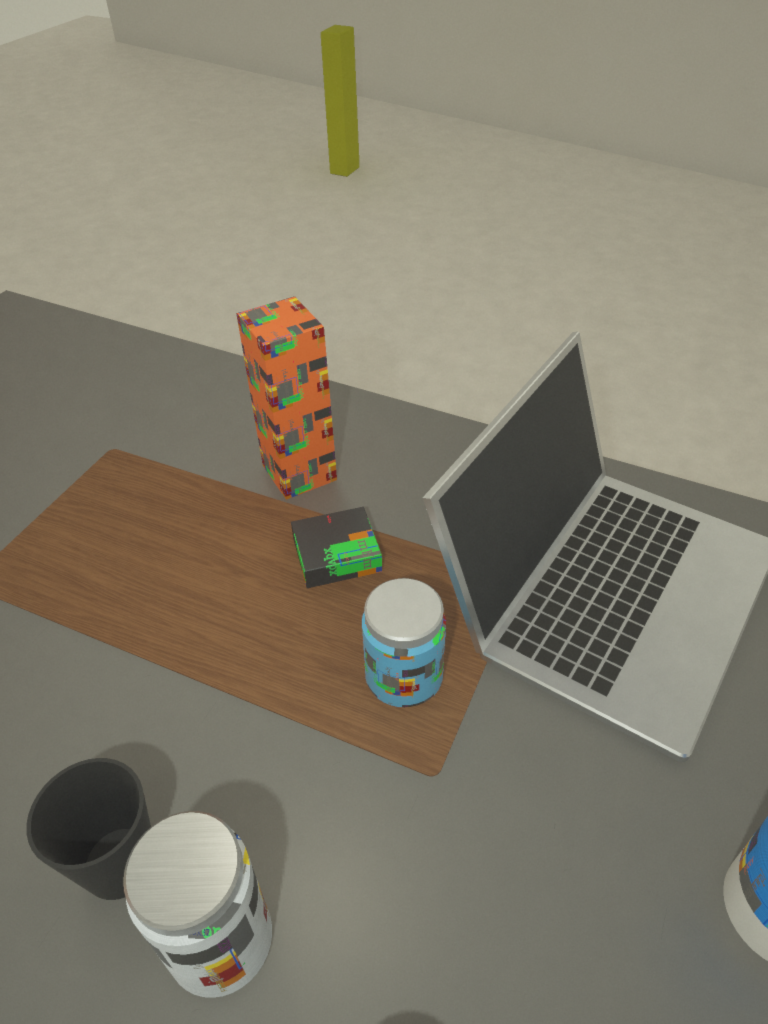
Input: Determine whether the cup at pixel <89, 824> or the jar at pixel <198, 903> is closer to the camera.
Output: the jar
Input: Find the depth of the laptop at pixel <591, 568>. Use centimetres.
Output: 81.5 centimeters
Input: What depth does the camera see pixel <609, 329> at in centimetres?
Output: 252.8 centimeters
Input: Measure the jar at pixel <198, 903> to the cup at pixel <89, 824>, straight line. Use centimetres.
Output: 19.6 centimeters
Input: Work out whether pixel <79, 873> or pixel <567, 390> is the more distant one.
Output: pixel <567, 390>
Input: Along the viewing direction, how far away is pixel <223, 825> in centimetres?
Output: 49.9 centimeters
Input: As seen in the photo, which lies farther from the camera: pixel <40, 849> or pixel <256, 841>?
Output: pixel <256, 841>
